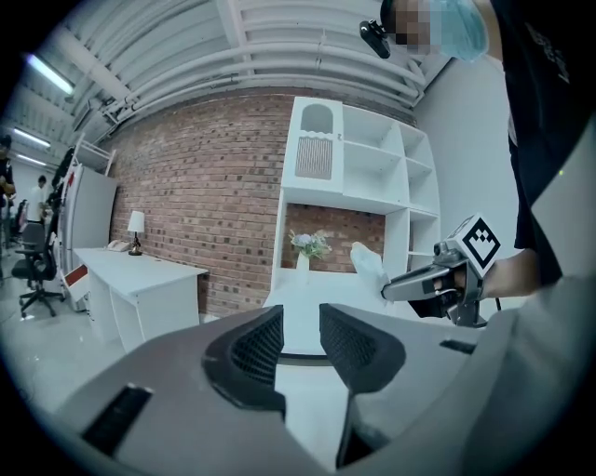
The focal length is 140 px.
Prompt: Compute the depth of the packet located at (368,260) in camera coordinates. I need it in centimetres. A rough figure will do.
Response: about 21 cm

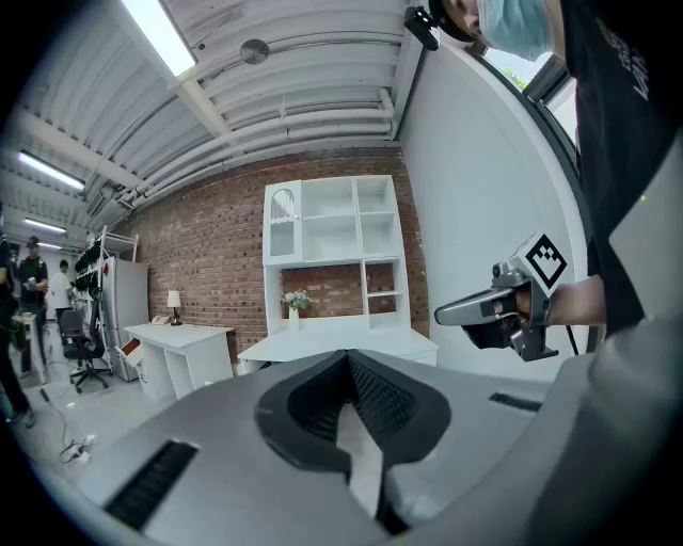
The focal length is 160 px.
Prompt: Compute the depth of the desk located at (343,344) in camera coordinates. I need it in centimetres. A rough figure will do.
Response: about 86 cm

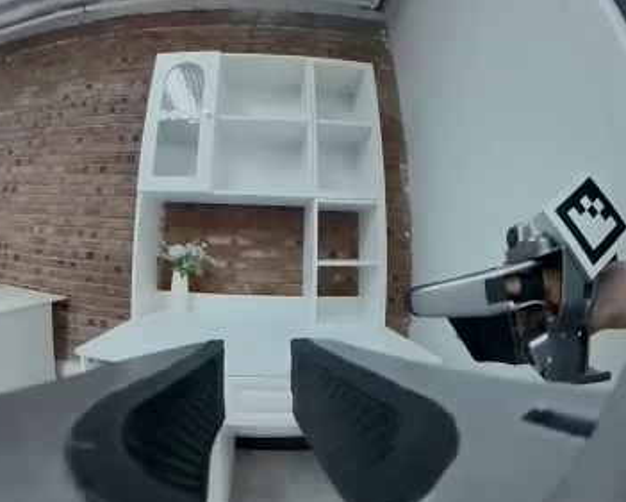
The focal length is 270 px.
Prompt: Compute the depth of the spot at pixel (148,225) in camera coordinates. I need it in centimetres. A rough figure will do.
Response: about 102 cm

